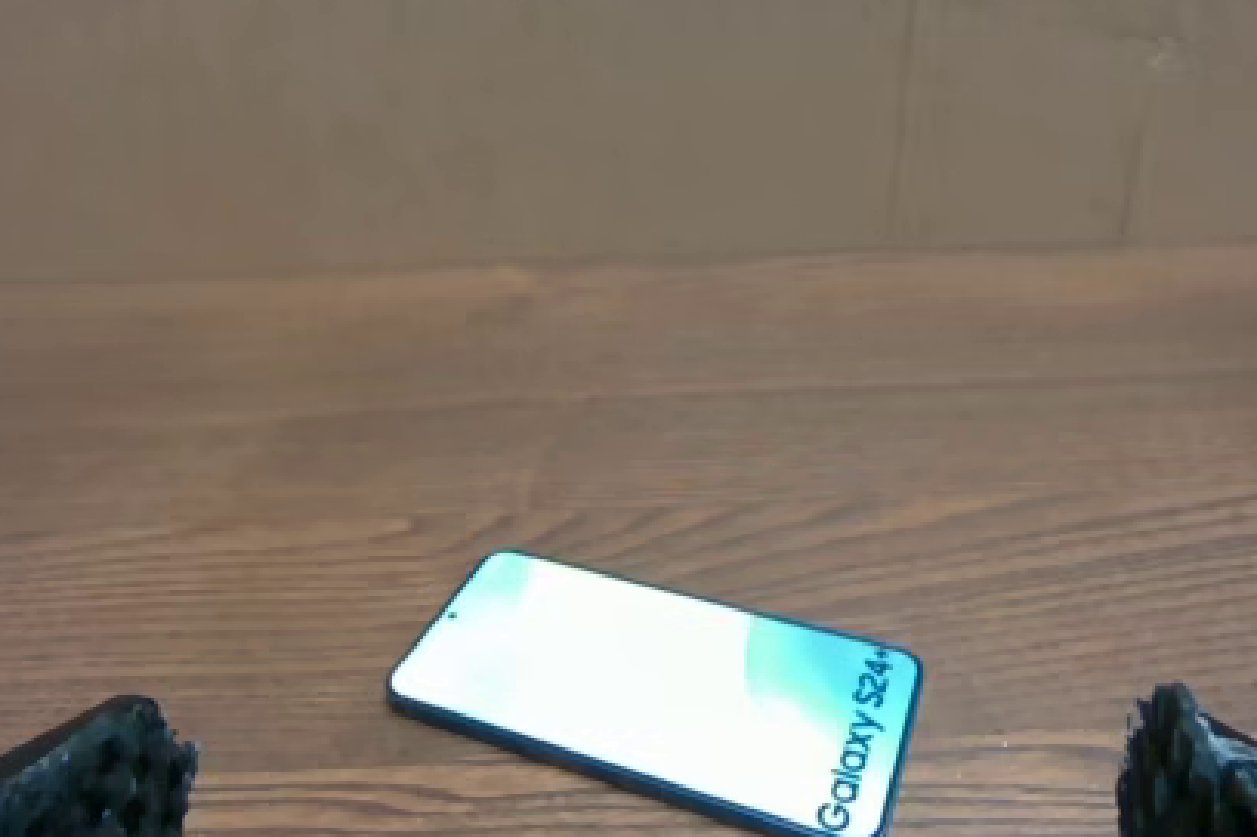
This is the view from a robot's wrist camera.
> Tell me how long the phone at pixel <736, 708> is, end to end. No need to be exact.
6 inches
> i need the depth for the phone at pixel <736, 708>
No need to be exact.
12 inches
